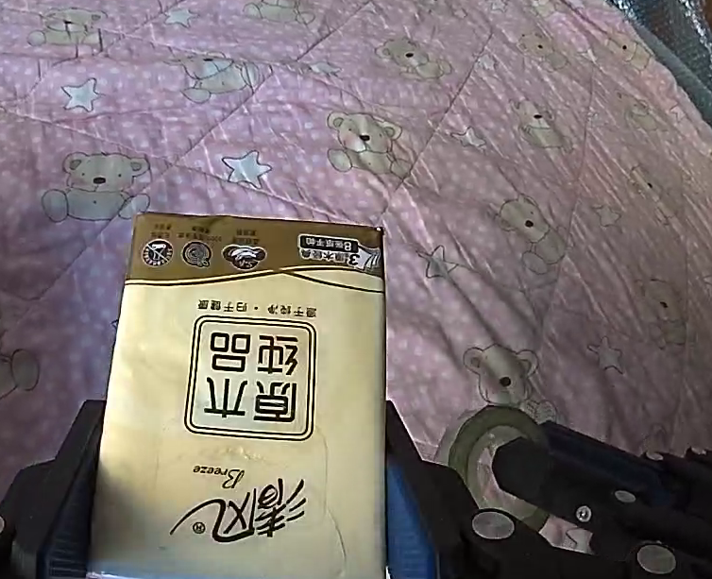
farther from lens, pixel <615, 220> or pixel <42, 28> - Pixel <615, 220>.
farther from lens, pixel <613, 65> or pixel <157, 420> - Pixel <613, 65>.
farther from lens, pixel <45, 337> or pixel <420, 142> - Pixel <420, 142>.
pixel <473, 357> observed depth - 32 cm.
